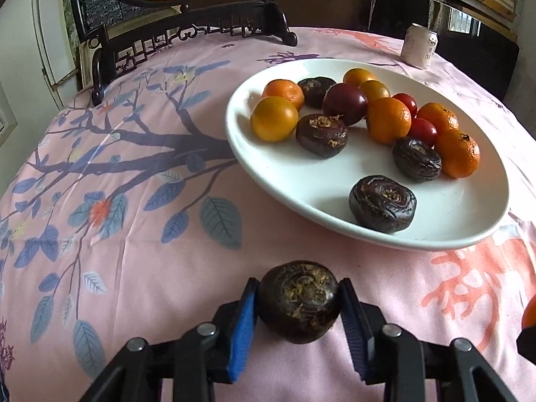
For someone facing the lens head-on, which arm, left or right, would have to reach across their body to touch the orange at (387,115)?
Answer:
right
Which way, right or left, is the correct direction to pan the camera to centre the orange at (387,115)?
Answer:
right
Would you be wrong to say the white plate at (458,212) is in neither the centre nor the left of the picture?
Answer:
no
